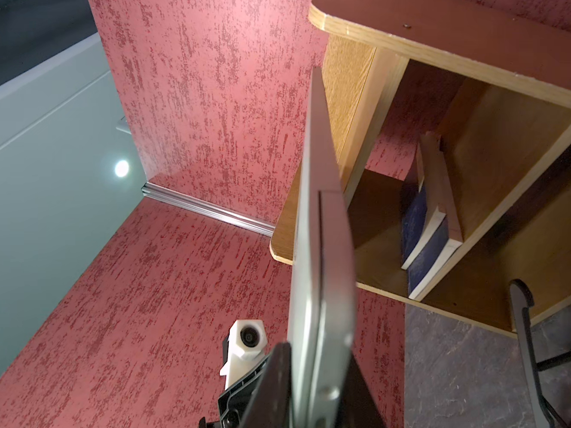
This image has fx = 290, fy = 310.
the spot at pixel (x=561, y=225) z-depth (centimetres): 36.9
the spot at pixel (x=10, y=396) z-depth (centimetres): 71.3
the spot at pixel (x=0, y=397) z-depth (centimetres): 71.2
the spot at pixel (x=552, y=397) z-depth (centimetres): 35.4
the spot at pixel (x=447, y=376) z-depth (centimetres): 57.7
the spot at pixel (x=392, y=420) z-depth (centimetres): 76.0
